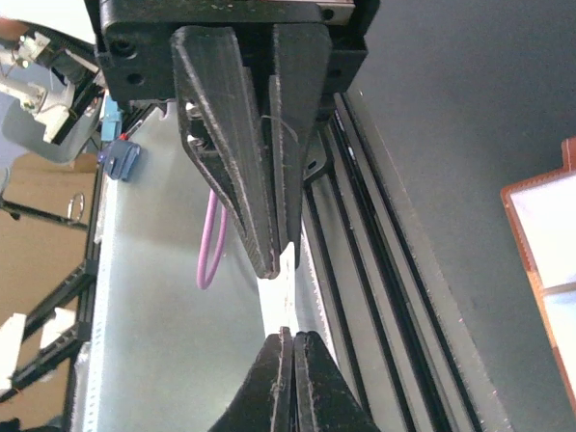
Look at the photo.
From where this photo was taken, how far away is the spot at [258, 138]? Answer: 11.8 cm.
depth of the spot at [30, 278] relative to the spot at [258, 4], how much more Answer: 219.1 cm.
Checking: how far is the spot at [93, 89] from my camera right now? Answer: 111.9 cm.
